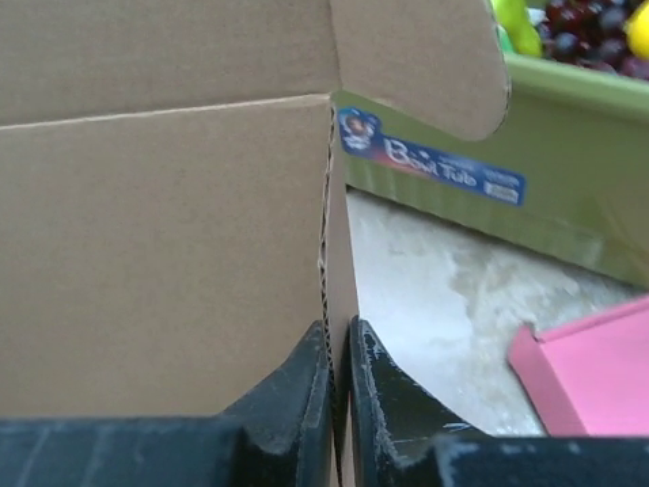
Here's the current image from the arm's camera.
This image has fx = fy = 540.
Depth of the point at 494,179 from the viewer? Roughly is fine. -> Around 30 cm.
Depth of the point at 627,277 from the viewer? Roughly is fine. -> Around 31 cm.
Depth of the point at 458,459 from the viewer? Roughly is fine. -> Around 3 cm.
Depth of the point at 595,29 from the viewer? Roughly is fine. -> Around 40 cm.
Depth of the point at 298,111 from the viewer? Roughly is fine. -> Around 15 cm.
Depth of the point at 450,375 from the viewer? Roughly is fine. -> Around 32 cm.
